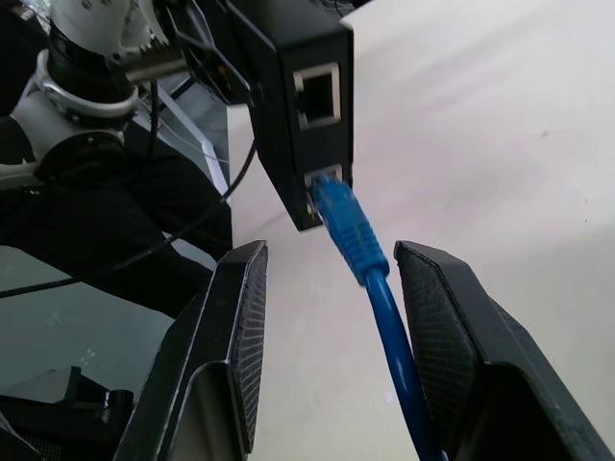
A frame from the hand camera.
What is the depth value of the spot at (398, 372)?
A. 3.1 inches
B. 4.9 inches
A

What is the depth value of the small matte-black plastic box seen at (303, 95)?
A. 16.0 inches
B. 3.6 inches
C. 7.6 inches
B

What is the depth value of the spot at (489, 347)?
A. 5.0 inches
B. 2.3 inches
B

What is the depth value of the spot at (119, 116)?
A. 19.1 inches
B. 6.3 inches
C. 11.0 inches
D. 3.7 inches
C

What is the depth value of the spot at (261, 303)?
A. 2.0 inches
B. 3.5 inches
B

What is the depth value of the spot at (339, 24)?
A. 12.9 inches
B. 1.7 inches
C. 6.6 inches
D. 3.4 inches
D

